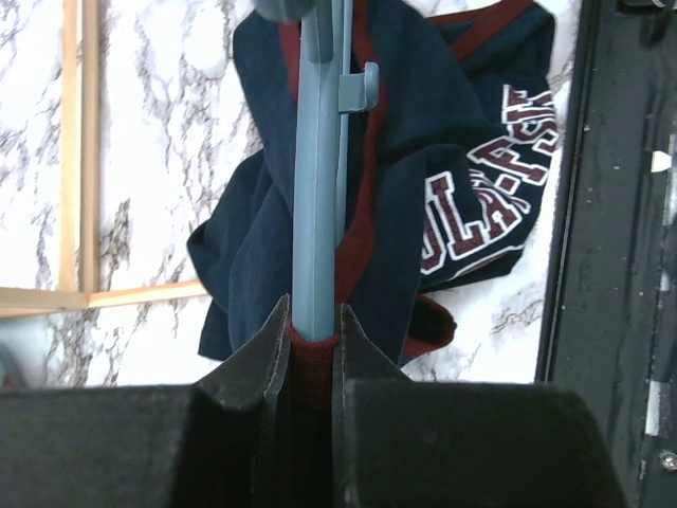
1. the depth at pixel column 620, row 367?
Roughly 11.2 in.
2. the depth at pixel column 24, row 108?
Roughly 17.6 in.
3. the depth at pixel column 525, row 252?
Roughly 12.2 in.
